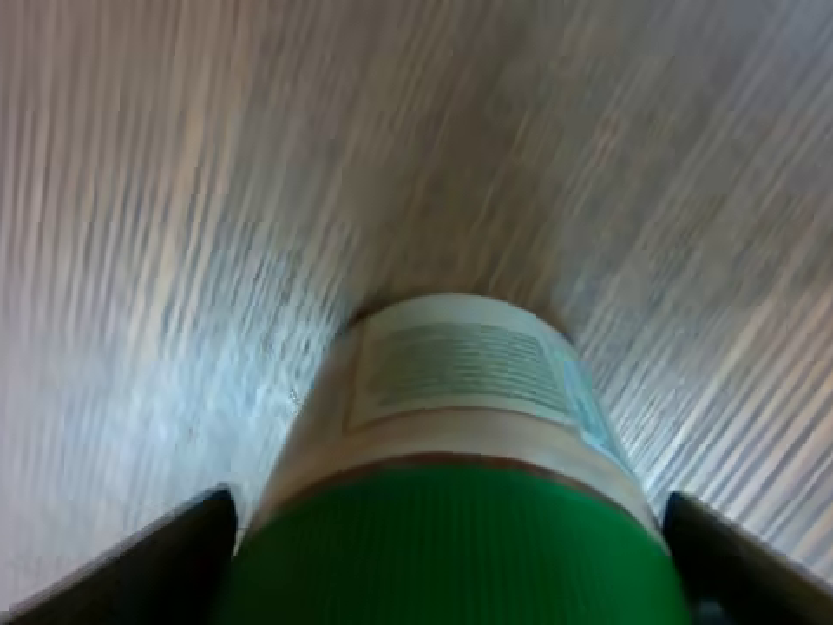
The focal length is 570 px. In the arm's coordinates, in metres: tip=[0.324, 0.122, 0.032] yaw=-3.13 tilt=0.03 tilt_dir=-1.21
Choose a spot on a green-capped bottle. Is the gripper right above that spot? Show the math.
Green-capped bottle: at (462, 400)
Going straight down, the gripper lands at: (450, 381)
Offset right in the picture ~ 0.003 m
Offset up in the picture ~ 0.023 m (measured in the arm's xy plane; from this camera angle, the point appears below the landing spot)
Picture right, in the arm's axes = (cos(yaw), sin(yaw)) = (cos(-3.13), sin(-3.13)) = (-1.000, -0.012)
Picture up, in the arm's axes = (-sin(yaw), cos(yaw)) = (0.012, -1.000)
Move = offset right * picture right + offset up * picture up = 0.003 * (-1.000, -0.012) + 0.023 * (0.012, -1.000) = (-0.003, -0.023) m
Target = tip + move = (0.324, 0.122) + (-0.003, -0.023) = (0.321, 0.099) m
Distance to move = sqrt((-0.003)**2 + (-0.023)**2) = 0.023 m
Lined up (within 0.02 m)? 0.023 >= 0.02, so no
